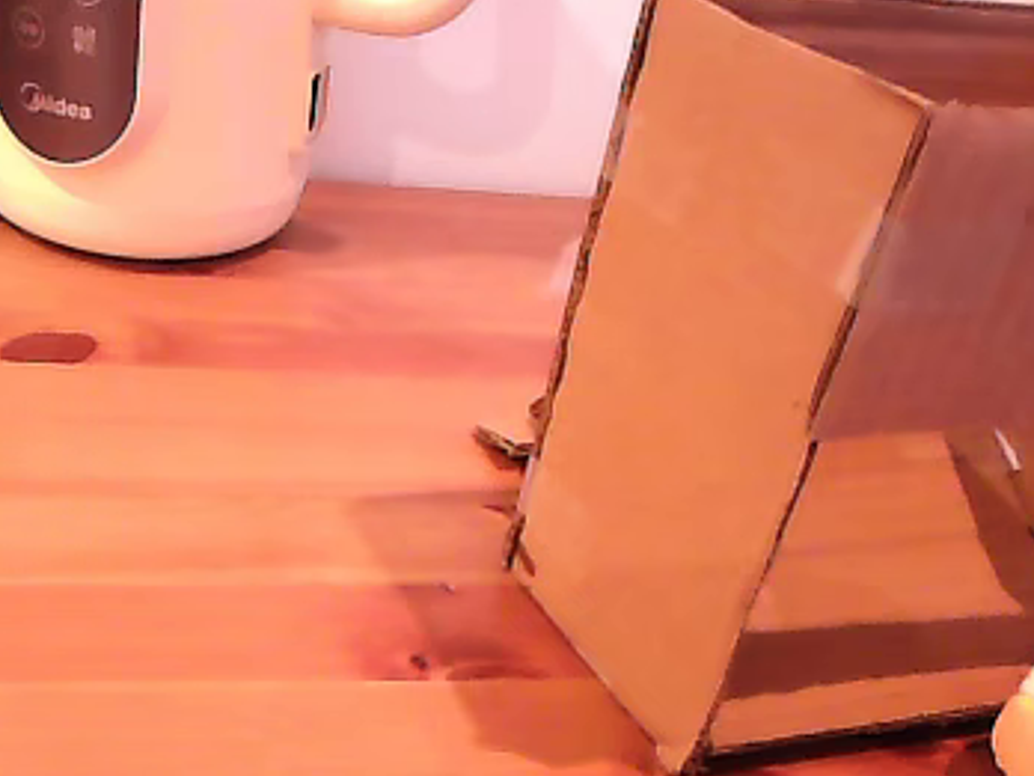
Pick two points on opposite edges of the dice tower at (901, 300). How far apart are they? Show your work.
Physical size: about 18.7 cm
Edges: (865, 733), (926, 1)
Size in the image = sqrt((926 - 865)^2 + (733 - 1)^2) = 735 px
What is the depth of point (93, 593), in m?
0.372
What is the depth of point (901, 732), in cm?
36.1
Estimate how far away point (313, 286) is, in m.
0.567
